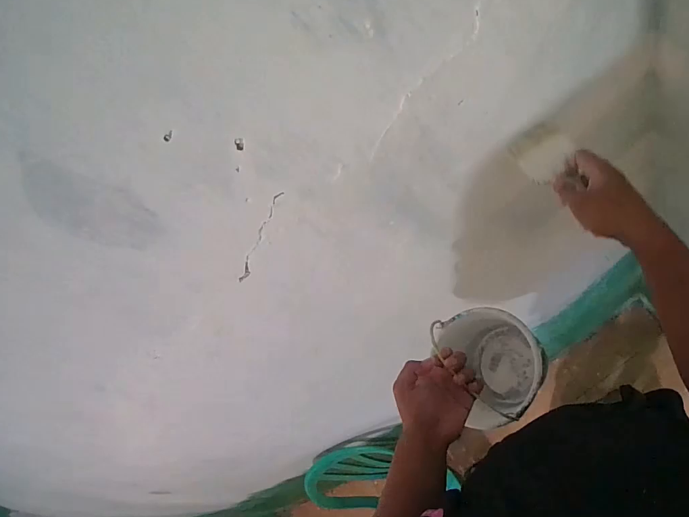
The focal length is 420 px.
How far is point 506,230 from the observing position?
2.055ft

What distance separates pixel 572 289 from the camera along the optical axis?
1.039 m

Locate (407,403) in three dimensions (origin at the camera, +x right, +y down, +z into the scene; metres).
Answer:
(0.065, 0.168, 0.456)

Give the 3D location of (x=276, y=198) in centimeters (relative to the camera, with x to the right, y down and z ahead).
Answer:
(-7.2, -6.0, 42.8)

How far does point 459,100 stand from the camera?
399mm

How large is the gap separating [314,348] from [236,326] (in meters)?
0.187

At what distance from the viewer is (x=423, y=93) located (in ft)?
1.237

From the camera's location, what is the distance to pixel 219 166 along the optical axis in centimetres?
37.1

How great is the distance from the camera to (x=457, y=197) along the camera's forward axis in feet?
1.721

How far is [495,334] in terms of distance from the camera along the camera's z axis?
707mm

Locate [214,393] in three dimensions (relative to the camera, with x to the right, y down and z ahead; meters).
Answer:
(-0.246, 0.243, 0.706)

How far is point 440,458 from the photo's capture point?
44.8 centimetres

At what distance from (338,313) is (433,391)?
236mm

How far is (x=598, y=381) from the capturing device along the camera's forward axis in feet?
5.595

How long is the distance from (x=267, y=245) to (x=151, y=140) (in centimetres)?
18.8
